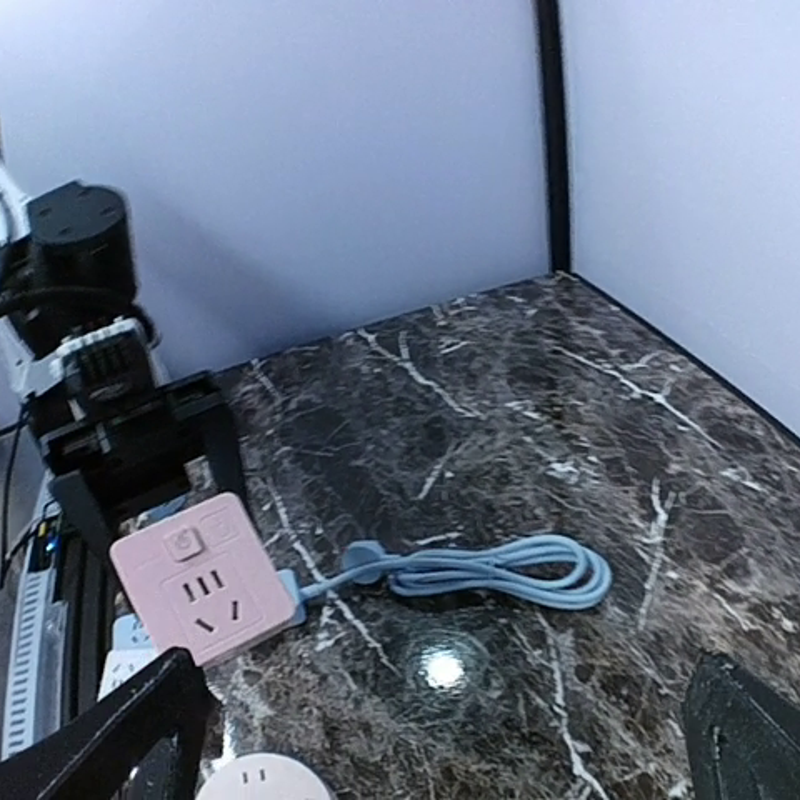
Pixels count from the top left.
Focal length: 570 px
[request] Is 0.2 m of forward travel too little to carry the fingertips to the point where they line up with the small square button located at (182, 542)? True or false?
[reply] false
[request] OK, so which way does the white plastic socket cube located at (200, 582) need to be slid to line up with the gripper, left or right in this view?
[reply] right
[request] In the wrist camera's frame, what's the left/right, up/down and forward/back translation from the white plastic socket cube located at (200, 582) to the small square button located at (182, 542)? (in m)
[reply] 0.008 to the left, then 0.015 up, then 0.003 forward
